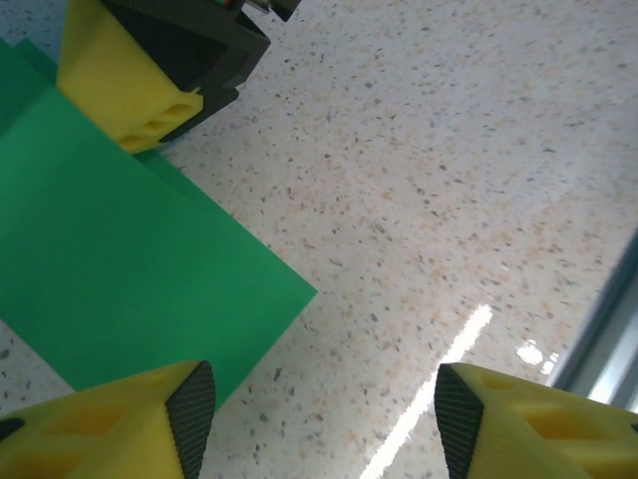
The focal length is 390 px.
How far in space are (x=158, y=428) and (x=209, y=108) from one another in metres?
0.108

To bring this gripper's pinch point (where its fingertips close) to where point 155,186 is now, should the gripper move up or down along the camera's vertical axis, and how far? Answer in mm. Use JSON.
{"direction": "up", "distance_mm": 53}

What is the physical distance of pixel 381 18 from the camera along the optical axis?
8.37 inches

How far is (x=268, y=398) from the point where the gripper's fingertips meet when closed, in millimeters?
79

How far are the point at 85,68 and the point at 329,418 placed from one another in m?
0.159

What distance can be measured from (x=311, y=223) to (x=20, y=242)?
0.114m

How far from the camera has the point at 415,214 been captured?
0.614 ft

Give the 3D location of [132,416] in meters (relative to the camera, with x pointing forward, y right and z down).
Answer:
(0.065, -0.031, 0.030)

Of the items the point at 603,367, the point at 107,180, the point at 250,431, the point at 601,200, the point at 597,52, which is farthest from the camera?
the point at 597,52

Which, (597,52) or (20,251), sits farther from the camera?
(597,52)

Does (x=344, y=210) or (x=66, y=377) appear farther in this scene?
(x=344, y=210)

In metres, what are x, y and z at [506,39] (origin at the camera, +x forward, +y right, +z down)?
(0.218, 0.107, -0.113)

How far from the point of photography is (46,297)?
144 mm

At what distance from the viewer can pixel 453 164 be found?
7.70 inches

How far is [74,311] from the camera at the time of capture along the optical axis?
5.59 inches

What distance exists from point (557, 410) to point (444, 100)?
173 millimetres

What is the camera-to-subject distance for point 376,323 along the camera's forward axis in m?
0.173

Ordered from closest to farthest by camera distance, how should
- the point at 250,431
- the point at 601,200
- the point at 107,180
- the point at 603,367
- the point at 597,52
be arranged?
the point at 107,180
the point at 250,431
the point at 603,367
the point at 601,200
the point at 597,52

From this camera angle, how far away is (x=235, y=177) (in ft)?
0.600

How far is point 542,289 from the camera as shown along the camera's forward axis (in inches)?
7.24

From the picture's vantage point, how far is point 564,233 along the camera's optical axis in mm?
192

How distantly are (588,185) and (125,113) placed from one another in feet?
0.713

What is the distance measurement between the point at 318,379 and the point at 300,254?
0.179ft

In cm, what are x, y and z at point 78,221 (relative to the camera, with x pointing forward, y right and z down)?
(13.9, -8.7, -0.6)

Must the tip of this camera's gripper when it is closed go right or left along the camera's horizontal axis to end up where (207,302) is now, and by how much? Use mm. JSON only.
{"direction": "left", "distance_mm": 41}

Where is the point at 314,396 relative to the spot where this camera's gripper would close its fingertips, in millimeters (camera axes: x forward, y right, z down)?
(70, -3, 32)
